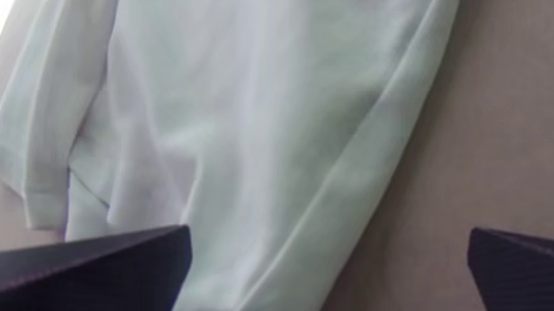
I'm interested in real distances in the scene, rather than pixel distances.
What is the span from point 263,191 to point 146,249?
0.065 metres

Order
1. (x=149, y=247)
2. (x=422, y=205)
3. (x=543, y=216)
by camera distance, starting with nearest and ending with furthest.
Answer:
(x=149, y=247) < (x=543, y=216) < (x=422, y=205)

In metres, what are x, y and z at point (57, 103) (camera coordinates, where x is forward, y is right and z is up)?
(0.258, -0.130, 0.028)

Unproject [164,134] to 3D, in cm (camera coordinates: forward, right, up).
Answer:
(18.6, -4.5, 0.8)

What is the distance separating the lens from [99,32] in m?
0.257

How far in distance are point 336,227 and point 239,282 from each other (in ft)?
0.118

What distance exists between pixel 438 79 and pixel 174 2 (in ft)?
0.455

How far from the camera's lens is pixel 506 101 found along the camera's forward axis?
5.11 inches

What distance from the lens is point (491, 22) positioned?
137 mm

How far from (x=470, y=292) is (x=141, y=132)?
0.495 feet

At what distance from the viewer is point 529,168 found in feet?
0.398

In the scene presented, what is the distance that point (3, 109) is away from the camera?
0.324 metres

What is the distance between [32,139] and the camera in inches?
10.17

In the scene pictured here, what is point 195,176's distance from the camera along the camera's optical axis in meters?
0.170

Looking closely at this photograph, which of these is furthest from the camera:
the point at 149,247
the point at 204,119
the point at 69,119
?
the point at 69,119

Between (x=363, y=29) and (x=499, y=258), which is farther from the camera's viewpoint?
(x=363, y=29)

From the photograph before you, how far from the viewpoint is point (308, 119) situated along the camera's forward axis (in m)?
0.144

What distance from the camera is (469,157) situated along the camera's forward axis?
0.133 metres

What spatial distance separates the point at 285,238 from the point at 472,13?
9.5cm

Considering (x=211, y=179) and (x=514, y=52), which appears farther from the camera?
(x=211, y=179)

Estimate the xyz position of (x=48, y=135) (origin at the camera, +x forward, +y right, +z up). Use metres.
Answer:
(0.259, -0.135, 0.010)

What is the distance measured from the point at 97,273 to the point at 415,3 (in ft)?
0.398
